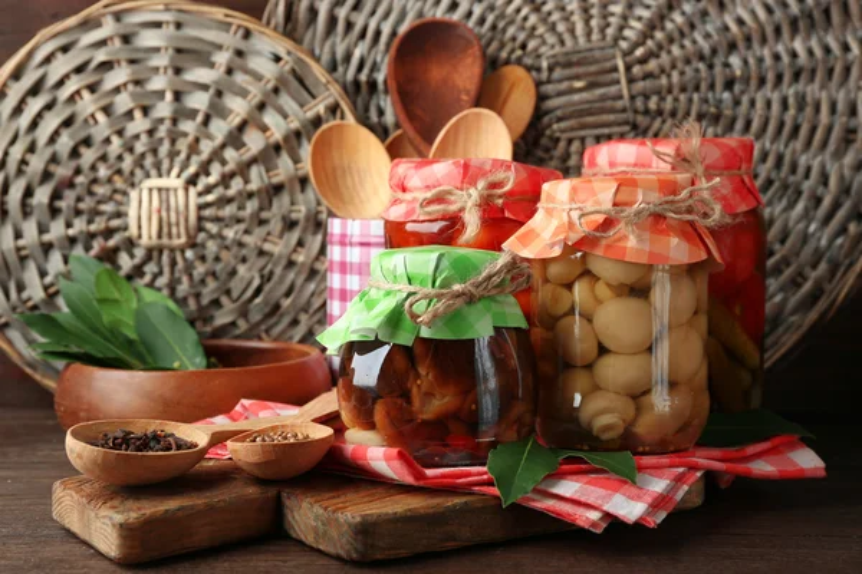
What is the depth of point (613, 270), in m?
0.689
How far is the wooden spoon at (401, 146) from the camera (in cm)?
108.9
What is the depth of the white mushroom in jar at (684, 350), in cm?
70.4
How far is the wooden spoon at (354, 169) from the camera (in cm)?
102.9
